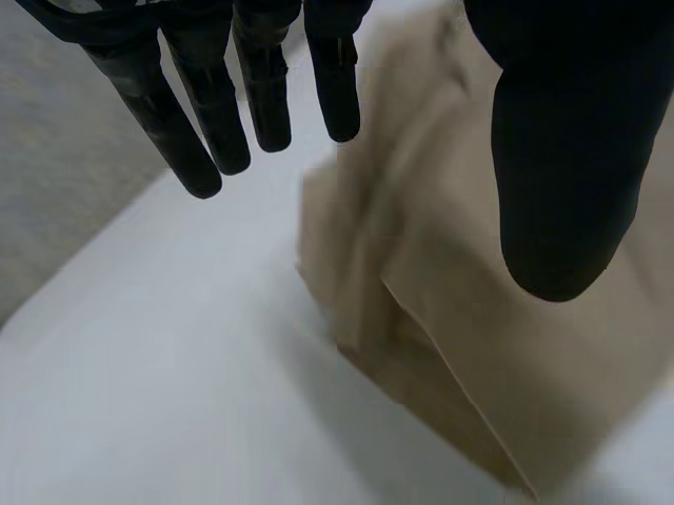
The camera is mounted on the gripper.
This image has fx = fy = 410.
* **the surface at column 255, row 327 depth value:** 381mm
* **viewer distance to the surface at column 42, row 42:** 509mm
* **nearer the camera, the surface at column 141, row 258 or the surface at column 169, row 309:** The surface at column 169, row 309
* **lens-to-surface at column 175, row 295 distance:** 451mm
